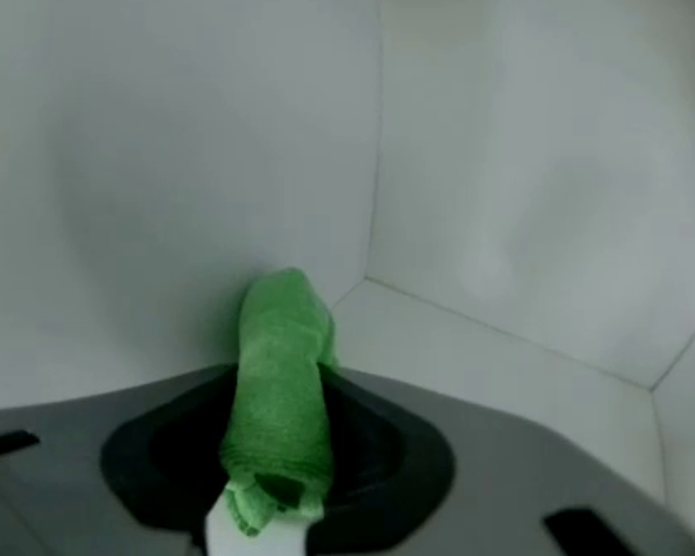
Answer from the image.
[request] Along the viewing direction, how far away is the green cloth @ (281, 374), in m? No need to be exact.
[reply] 0.09 metres
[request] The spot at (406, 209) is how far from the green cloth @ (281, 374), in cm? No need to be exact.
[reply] 15 centimetres
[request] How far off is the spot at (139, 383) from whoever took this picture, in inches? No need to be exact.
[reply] 3 inches
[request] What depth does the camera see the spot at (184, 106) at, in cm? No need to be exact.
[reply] 5 centimetres
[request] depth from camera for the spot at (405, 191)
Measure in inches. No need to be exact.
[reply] 7 inches
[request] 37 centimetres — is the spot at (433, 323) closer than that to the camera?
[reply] yes
